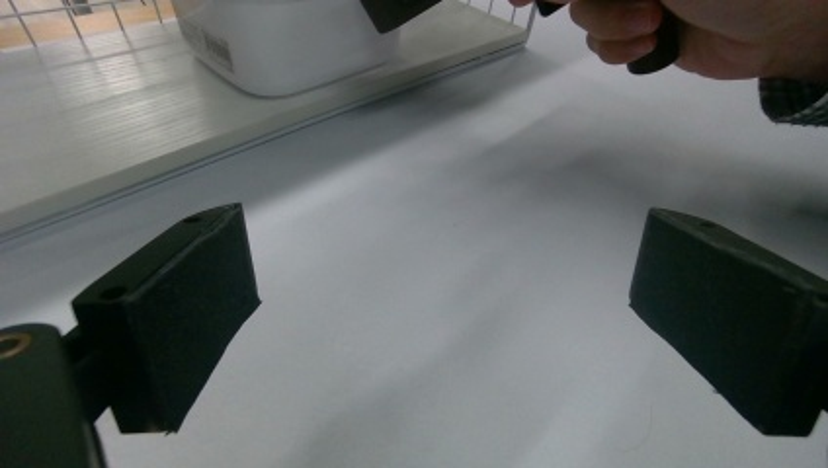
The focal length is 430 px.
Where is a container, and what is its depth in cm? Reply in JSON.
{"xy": [284, 45], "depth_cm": 22.0}
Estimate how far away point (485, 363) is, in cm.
15.8
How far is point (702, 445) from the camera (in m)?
0.144
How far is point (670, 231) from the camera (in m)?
0.085
